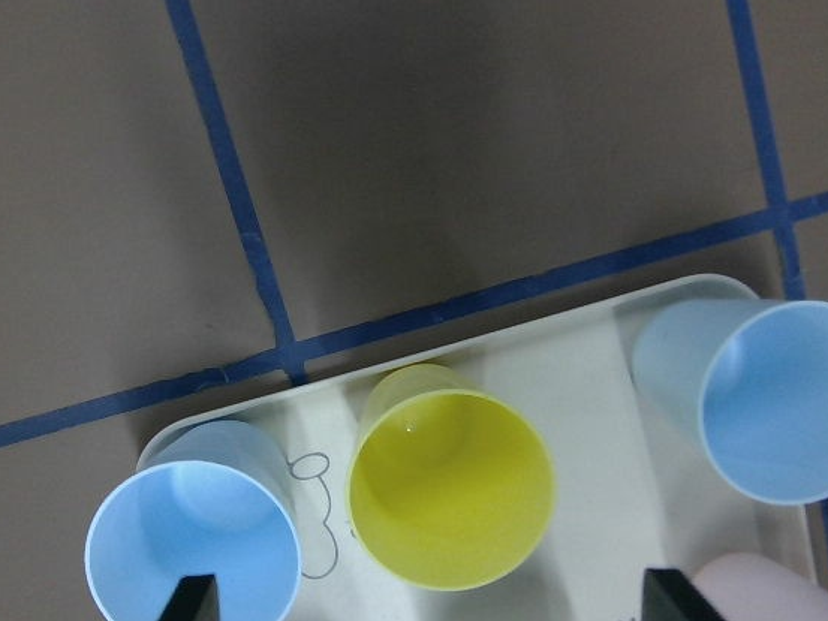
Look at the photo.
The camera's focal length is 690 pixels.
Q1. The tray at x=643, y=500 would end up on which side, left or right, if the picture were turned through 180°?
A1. left

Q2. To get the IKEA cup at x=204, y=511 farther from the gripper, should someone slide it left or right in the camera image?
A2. left

